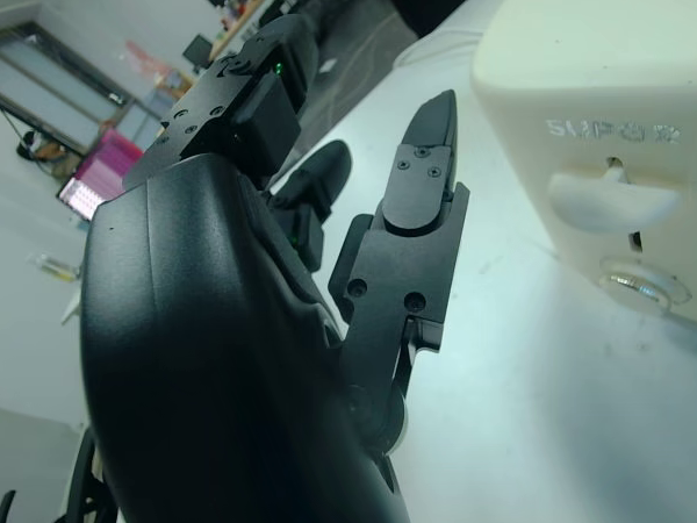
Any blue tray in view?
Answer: No.
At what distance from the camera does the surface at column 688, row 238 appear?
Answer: 10.6cm.
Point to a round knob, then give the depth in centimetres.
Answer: column 642, row 284, 13.3cm
